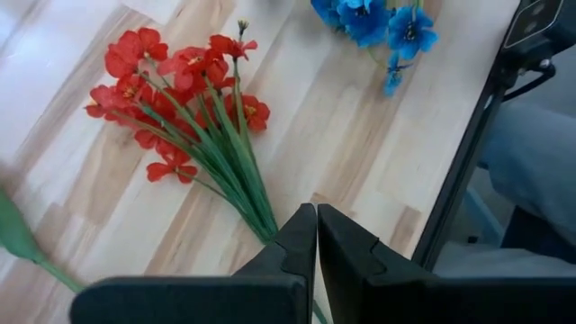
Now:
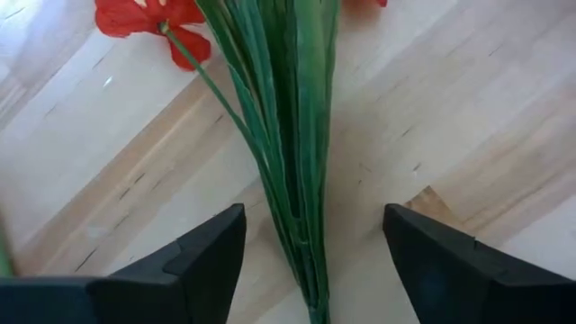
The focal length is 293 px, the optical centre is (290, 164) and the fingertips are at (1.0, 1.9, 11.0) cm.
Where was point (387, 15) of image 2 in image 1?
[269, 130]
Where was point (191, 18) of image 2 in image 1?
[184, 160]
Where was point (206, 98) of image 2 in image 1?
[202, 192]
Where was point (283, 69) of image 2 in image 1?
[235, 168]
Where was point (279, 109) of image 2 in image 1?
[241, 185]
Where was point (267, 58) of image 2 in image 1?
[228, 165]
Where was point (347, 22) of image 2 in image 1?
[253, 139]
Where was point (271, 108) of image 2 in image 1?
[237, 185]
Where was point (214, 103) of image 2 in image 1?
[207, 193]
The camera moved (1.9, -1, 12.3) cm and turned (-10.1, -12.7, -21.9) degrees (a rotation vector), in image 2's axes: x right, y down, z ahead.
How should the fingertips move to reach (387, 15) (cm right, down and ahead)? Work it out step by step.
Match in image 1: (269, 130)
Lens distortion: small
Corrected for the turn = (269, 130) rotated by (10.1, 12.7, 21.9) degrees = (359, 83)
Shift in y = 83 - 15 = 68 px
Pixels from centre = 83 - 164 = -81 px
Depth = (focal length · move down - pixels from centre · move ahead) / shift = (293 · (-1) - (-81) · 12.3) / 68 = (-293 - (-996.3)) / 68 = 703.3 / 68 = 10.3 cm
Right of the camera = (x - centre x) · depth / focal length = (387 - 290) · 10.3 / 293 = 3.4 cm
Down from the camera = (y - centre y) · depth / focal length = (15 - 164) · 10.3 / 293 = -5.2 cm
From the fingertips = (right, down, depth) - fingertips = (3.4, -5.2, 10.3) - (1.0, 1.9, 11.0) = (2.4, -7.1, -0.7) cm
Would the fingertips close on that exact spot? no
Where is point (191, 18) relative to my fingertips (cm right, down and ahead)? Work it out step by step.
Match in image 1: (184, 160)
Lens distortion: small
Corrected for the turn = (184, 160) rotated by (10.1, 12.7, 21.9) degrees = (268, 84)
Shift in x = 268 - 191 = 77 px
Pixels from centre = 268 - 290 = -22 px
Depth = (focal length · move right - pixels from centre · move ahead) / shift = (293 · 1.9 - (-22) · 12.3) / 77 = (556.7 - (-270.6)) / 77 = 827.3 / 77 = 10.7 cm
Right of the camera = (x - centre x) · depth / focal length = (191 - 290) · 10.7 / 293 = -3.6 cm
Down from the camera = (y - centre y) · depth / focal length = (18 - 164) · 10.7 / 293 = -5.3 cm
From the fingertips = (right, down, depth) - fingertips = (-3.6, -5.3, 10.7) - (1.0, 1.9, 11.0) = (-4.6, -7.2, -0.3) cm
Would the fingertips close on that exact spot? no
